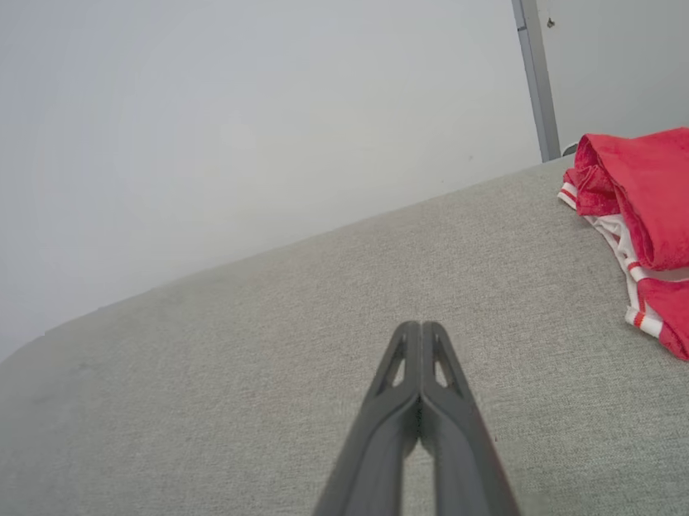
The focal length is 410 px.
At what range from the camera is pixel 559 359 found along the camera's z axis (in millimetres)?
196

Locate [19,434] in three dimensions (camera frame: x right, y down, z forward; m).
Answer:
(-0.288, 0.158, 0.403)

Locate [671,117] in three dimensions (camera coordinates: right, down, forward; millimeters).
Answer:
(492, -215, 545)

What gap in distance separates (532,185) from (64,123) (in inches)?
24.67

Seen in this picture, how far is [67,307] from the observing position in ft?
2.53

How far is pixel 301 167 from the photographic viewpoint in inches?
24.57

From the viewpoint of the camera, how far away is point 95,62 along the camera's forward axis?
22.71 inches

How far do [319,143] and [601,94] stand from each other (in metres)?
0.42

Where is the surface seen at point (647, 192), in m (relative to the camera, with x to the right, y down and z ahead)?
(0.174, -0.038, 0.211)

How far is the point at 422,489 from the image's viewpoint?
17.9 centimetres

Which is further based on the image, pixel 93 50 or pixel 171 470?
pixel 93 50

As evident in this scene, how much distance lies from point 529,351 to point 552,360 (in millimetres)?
14

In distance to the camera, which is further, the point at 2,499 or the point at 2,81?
the point at 2,81

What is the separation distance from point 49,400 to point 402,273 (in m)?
0.36

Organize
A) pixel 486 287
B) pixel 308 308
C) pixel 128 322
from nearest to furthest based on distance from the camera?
1. pixel 486 287
2. pixel 308 308
3. pixel 128 322

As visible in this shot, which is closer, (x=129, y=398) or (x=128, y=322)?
(x=129, y=398)

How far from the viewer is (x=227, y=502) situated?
9.06 inches

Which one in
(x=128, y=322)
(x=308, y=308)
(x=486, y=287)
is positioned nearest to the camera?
(x=486, y=287)

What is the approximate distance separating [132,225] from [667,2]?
0.84m

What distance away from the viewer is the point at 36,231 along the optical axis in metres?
0.71

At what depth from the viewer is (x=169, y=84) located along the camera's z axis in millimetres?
581

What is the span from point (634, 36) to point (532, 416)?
591mm

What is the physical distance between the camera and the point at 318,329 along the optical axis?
1.004 feet
